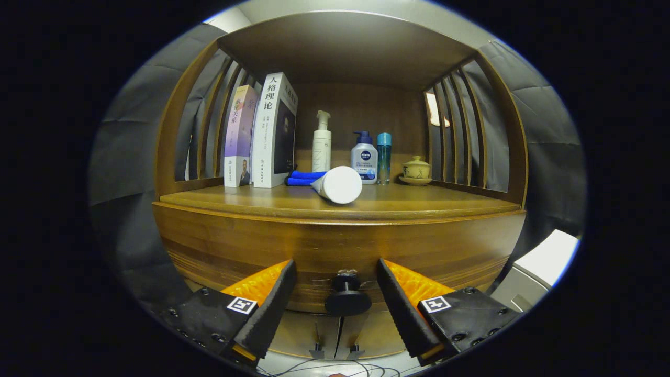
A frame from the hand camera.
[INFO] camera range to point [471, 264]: 15.1cm
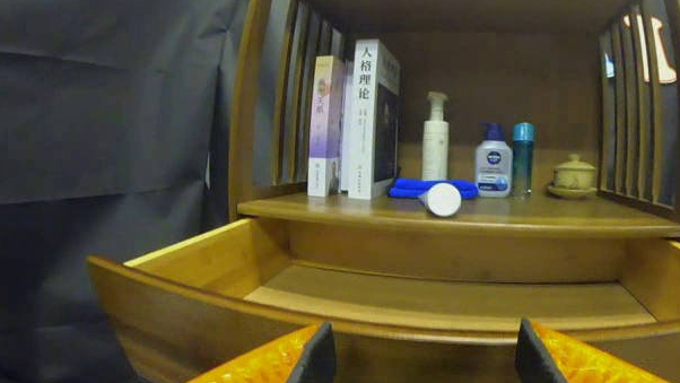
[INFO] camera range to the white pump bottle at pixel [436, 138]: 60.1cm
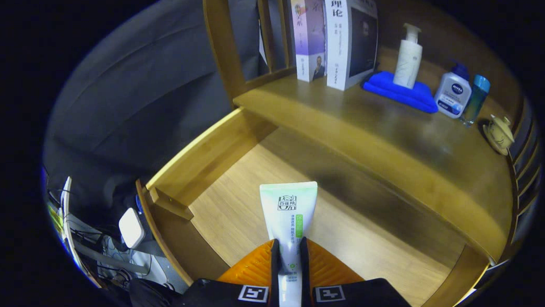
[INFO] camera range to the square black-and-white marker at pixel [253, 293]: 5.1cm
